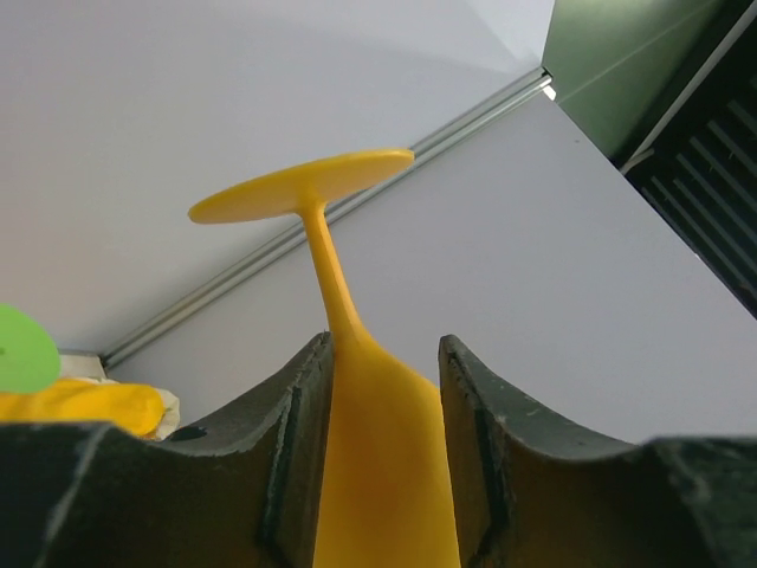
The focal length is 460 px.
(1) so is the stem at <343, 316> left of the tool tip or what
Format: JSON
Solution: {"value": true}
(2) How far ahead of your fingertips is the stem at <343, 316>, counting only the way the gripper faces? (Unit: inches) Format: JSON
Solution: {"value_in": 0.2}
